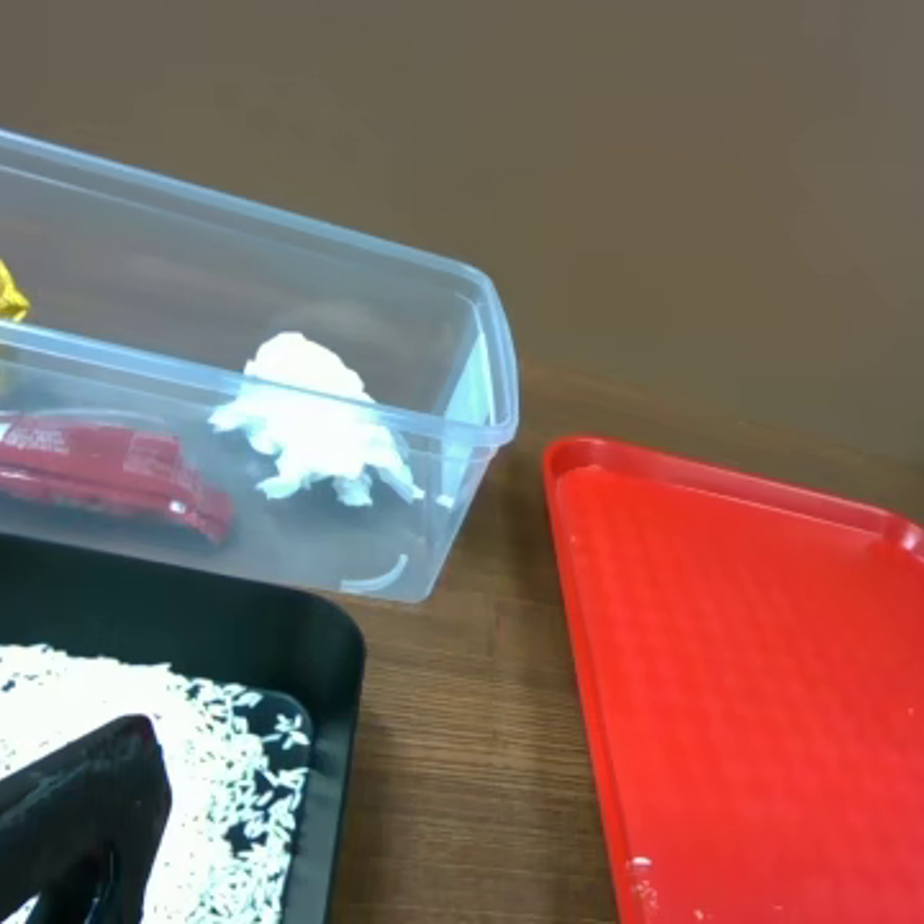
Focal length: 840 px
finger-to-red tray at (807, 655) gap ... 36.4 cm
